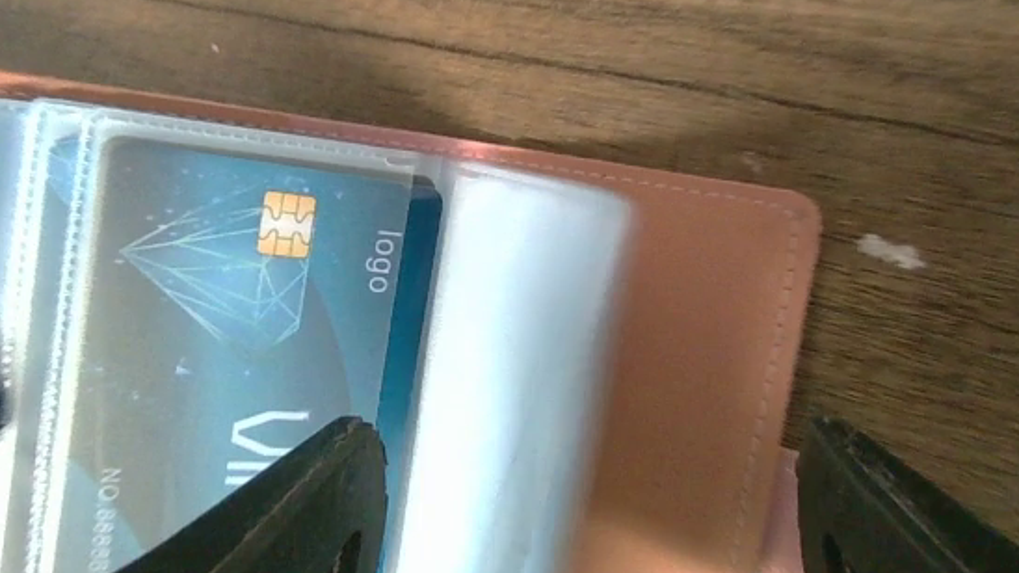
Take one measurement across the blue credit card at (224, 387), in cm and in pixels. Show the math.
Real size ≈ 5.4 cm
Opposite edges: (79, 367), (410, 414)
Size in pixels = √((410 − 79)² + (414 − 367)²) = 334 px
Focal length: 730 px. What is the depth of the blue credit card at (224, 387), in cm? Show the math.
Depth = focal length × real size ÷ size in pixels = 730 × 5.4 ÷ 334 = 11.8 cm
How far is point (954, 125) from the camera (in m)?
0.110
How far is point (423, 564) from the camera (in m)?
0.135
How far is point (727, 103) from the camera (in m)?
0.123
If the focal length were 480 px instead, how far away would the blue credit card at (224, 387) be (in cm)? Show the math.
Depth = focal length × real size ÷ size in pixels = 480 × 5.4 ÷ 334 = 7.8 cm
